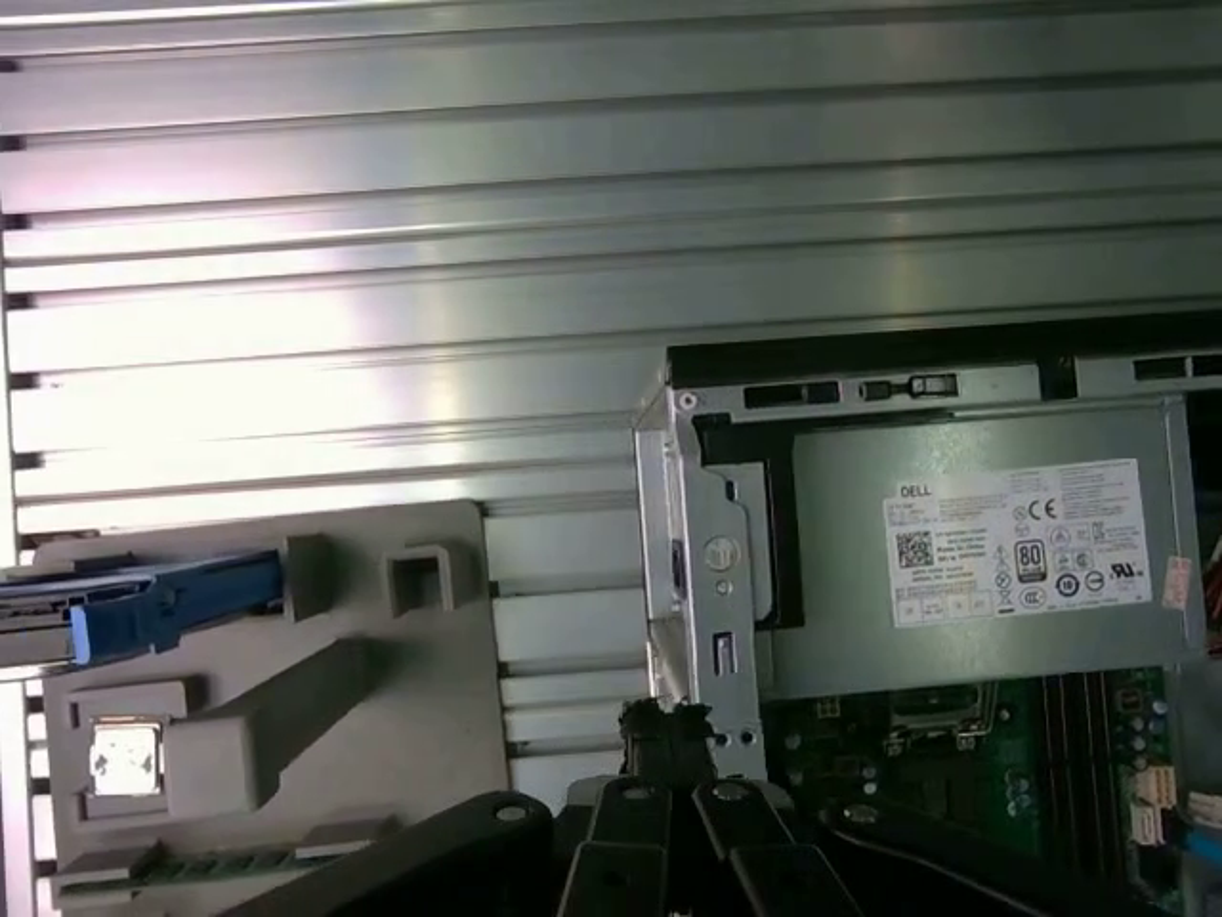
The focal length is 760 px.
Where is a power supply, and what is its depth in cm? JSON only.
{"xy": [976, 554], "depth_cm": 21.7}
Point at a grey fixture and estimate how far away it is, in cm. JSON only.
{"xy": [268, 747], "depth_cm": 23.6}
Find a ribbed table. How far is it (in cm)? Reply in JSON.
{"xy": [573, 230], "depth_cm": 37.4}
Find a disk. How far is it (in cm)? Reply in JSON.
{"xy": [153, 608], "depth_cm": 23.0}
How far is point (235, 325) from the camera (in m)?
0.370
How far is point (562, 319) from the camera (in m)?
0.373
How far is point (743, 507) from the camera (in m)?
0.202
